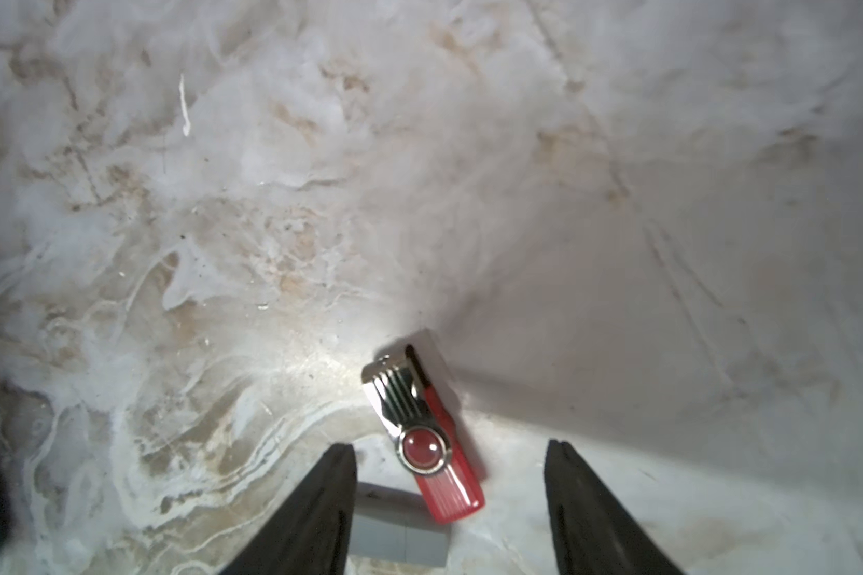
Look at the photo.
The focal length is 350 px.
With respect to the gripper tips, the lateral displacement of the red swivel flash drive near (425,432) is 0.9cm left.
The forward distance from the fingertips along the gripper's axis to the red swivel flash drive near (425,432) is 1.2cm.
